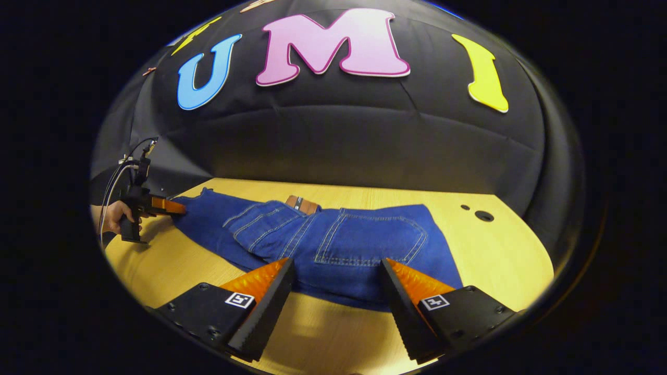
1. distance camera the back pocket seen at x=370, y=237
203 millimetres
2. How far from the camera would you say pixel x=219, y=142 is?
462 millimetres
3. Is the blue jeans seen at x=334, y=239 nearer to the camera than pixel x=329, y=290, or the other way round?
pixel x=329, y=290
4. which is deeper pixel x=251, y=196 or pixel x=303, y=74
pixel x=251, y=196
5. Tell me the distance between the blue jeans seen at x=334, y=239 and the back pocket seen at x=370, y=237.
46 millimetres
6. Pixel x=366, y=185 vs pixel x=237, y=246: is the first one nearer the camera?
no
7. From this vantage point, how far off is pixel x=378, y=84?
288 millimetres
